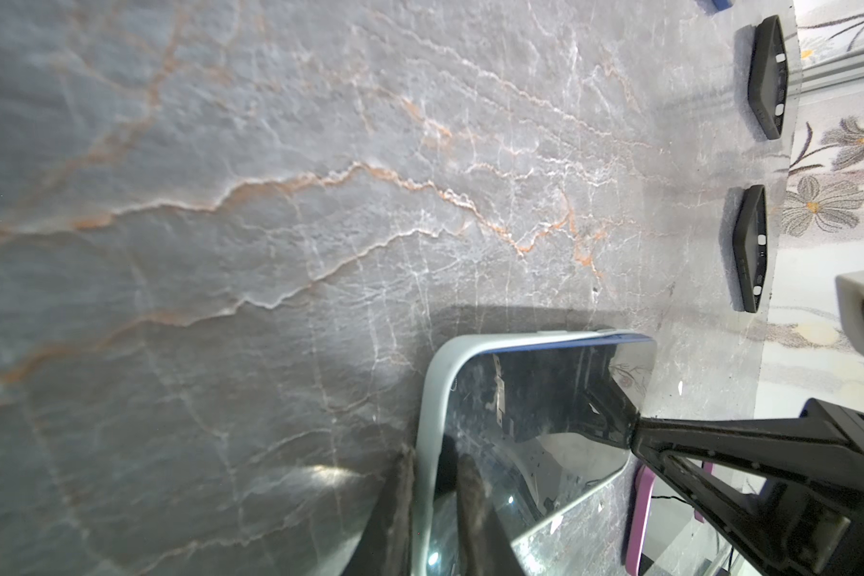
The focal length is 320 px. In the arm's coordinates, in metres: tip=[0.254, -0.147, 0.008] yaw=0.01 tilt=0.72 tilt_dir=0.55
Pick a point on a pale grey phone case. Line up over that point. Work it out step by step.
Pale grey phone case: pixel (429, 399)
Where the gripper would land: (427, 470)
Error right in the picture ≈ 0.003 m
Error up in the picture ≈ 0.019 m
Picture right, in the arm's axes = (cos(yaw), sin(yaw)) = (cos(0.01), sin(0.01)) = (1.000, 0.010)
Picture up, in the arm's axes = (-sin(yaw), cos(yaw)) = (-0.010, 1.000)
Move = error right * picture right + error up * picture up = 0.003 * (1.000, 0.010) + 0.019 * (-0.010, 1.000) = (0.003, 0.019) m
New position = tip + move = (0.254, -0.147) + (0.003, 0.019) = (0.257, -0.128) m
Distance to move = sqrt(0.003^2 + 0.019^2) = 0.019 m
Lined up already (within 0.02 m)? 0.019 < 0.02, so yes
